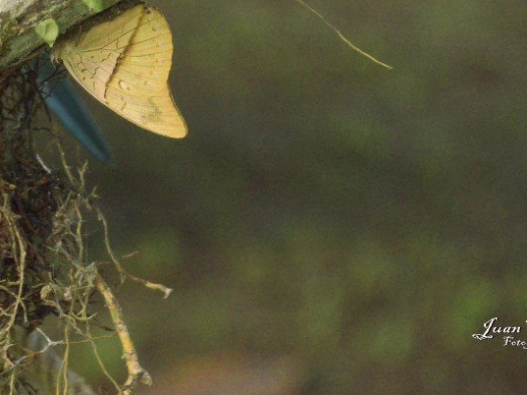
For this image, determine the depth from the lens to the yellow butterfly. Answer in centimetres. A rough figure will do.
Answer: about 60 cm
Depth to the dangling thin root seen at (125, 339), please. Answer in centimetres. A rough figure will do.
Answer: about 61 cm
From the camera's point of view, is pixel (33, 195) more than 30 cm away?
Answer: yes
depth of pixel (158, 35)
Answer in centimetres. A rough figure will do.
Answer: about 59 cm
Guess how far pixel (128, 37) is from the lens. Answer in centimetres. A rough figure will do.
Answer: about 60 cm
